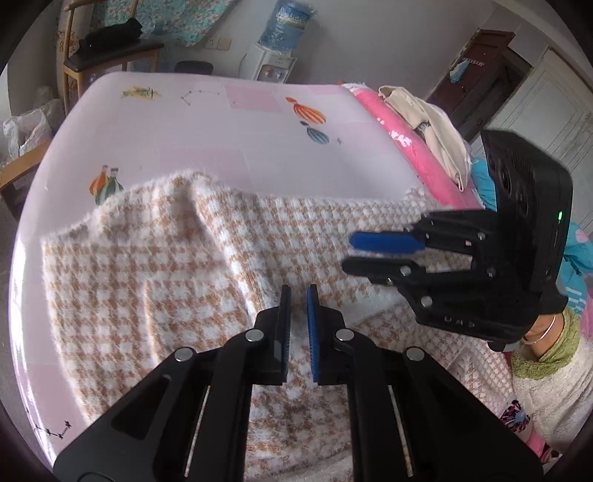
[request] Along the optical axis, what's the offset from the spot at pixel (295,345) to the spot at pixel (335,247)?
[reply] around 1.8 in
[request] Distance from camera to the spot at pixel (362,81) minus distance to the spot at pixel (199,283): what is it?
[reply] around 61.2 in
[request] Measure the straight-line distance from the spot at pixel (362,81) to the spot at pixel (199,283).
[reply] around 87.6 in
[request] the camera and the spot at pixel (353,185) less than 8 in apart? (yes/no)
[reply] no
[request] What depth does the camera see the spot at pixel (203,317) at?
[reply] around 4.8 in
[request] i need the depth for the spot at pixel (221,324)
[reply] around 4.9 in
[request] Estimate, in the real 3D scene, the distance from the spot at pixel (221,324) to the spot at pixel (203,317).
[reply] around 0.5 in
